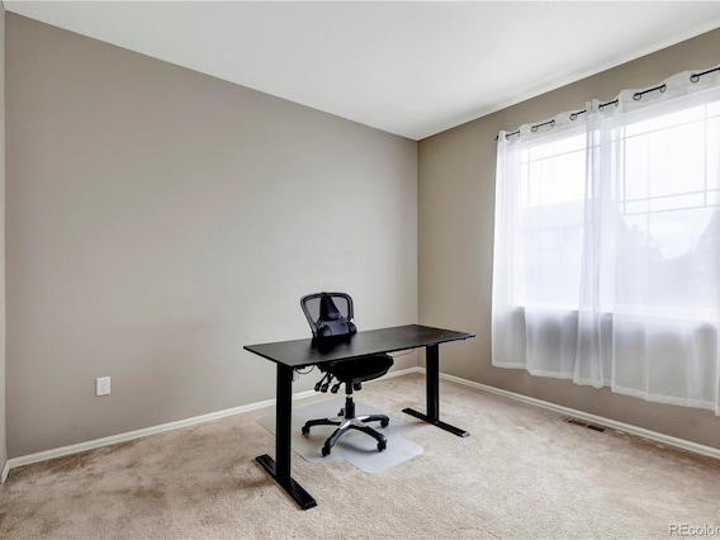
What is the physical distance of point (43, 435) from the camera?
91.4 inches

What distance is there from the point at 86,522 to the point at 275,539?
0.89 meters

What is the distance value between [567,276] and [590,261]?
23 centimetres

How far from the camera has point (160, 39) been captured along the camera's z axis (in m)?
2.54

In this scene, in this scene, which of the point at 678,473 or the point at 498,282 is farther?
the point at 498,282

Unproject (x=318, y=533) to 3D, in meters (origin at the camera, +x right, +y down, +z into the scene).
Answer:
(-0.18, 1.17, 1.74)

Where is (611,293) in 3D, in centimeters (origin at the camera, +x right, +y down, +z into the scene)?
(180, 17, 290)

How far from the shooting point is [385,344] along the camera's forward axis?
2536 mm

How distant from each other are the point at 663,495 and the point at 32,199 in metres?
3.87

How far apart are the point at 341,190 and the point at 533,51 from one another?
1.91 metres

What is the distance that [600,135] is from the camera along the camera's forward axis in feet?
9.69

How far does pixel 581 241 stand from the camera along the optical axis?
3.09 metres

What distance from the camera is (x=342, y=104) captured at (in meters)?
3.58

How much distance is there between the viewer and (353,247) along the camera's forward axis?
397 cm

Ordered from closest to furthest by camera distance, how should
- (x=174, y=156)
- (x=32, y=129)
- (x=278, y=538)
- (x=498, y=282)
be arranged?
(x=278, y=538) < (x=32, y=129) < (x=174, y=156) < (x=498, y=282)

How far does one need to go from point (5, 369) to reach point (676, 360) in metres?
4.09

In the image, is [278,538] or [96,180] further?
[96,180]

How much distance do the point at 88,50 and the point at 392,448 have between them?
325cm

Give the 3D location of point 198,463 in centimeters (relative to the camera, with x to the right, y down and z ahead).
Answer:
(-97, 116, 232)

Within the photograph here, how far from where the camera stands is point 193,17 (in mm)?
2320

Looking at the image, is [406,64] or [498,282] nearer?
[406,64]

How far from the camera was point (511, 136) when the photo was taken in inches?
140

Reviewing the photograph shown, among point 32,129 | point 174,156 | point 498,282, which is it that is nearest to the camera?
point 32,129
